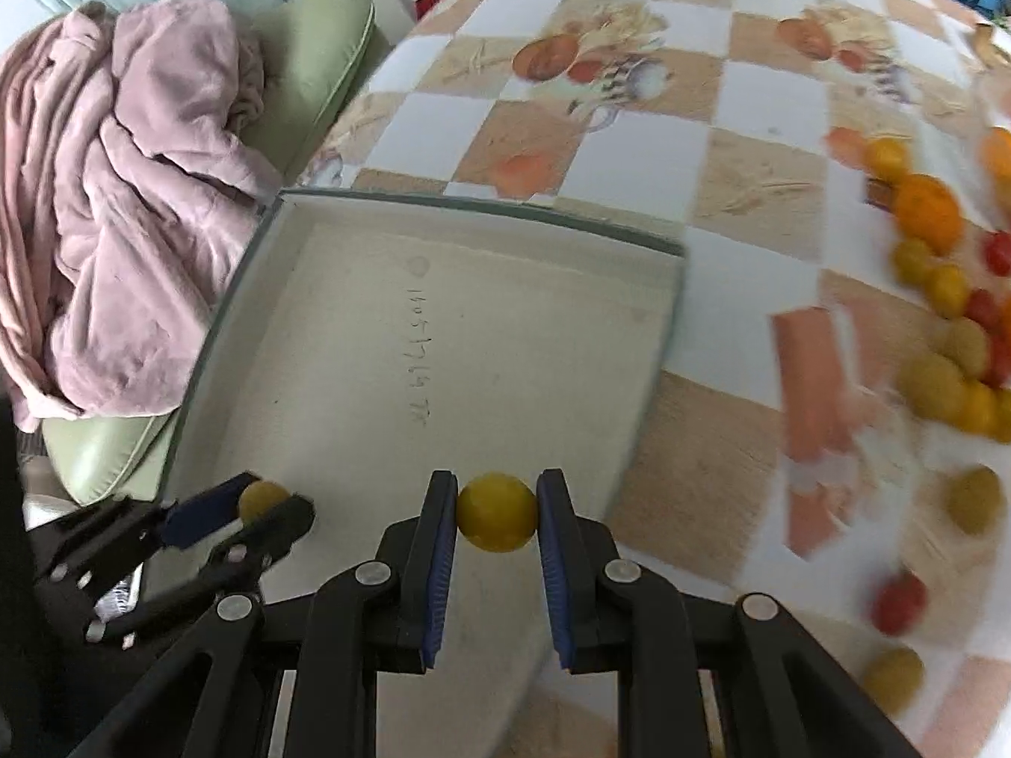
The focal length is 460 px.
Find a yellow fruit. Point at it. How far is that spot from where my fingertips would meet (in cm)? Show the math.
Where the fingertips would meet: at (497, 496), depth ≈ 12.9 cm
Yellow fruit: at (495, 508), depth ≈ 10.7 cm
Forward = object depth - fingertip depth = 10.7 - 12.9 = -2.2 cm
Right of the fingertips ≈ -0.1 cm
Down from the fingertips ≈ -0.3 cm
Total distance = sqrt(forward^2 + right^2 + down^2) = sqrt((-2.2)^2 + (-0.1)^2 + (-0.3)^2) = 2.2 cm
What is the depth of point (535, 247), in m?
0.182
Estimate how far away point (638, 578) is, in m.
0.072
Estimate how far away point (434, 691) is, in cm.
15.3
